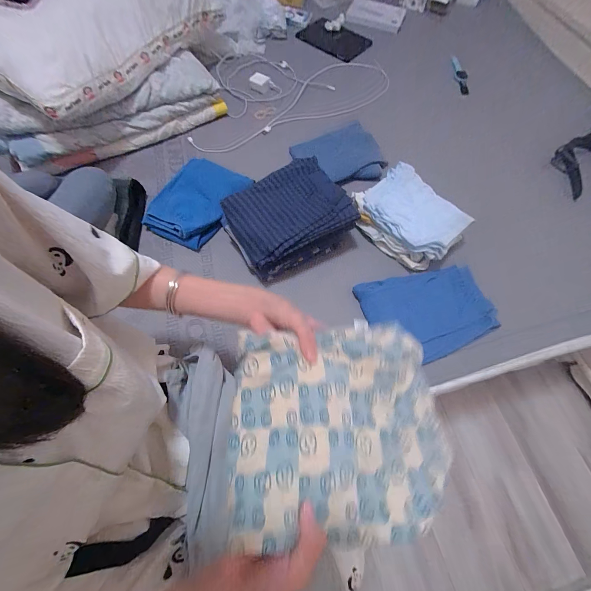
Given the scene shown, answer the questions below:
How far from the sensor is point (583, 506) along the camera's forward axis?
864 millimetres

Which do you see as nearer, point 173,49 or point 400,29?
point 173,49

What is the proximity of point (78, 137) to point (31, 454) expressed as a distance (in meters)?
0.758

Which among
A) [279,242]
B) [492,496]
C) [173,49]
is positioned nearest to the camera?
[279,242]

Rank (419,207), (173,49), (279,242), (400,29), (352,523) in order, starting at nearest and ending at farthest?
(352,523), (279,242), (419,207), (173,49), (400,29)

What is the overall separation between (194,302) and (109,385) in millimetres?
124

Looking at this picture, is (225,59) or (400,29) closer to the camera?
(225,59)

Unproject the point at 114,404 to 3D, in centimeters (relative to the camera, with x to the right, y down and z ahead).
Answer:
(-18.1, 10.9, 26.9)

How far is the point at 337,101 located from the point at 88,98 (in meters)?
0.700

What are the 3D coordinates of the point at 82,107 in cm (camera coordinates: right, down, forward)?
(-48.5, -42.8, 61.4)

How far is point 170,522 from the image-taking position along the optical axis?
1.293 feet

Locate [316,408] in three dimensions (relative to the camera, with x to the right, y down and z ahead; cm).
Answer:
(2.0, 10.8, 26.0)

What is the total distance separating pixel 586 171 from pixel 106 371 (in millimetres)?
1282

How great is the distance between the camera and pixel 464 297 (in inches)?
23.56

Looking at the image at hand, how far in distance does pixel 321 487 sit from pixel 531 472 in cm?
114.9

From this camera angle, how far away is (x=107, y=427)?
0.275 meters

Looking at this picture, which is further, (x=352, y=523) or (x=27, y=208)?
(x=352, y=523)

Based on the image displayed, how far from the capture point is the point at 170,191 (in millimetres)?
685

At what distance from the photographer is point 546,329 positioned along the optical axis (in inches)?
23.97

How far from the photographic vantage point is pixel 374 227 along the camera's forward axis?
0.652 meters

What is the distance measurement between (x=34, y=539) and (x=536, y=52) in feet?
4.893

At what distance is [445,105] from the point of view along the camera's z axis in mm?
1007

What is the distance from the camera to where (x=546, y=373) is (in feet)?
3.395
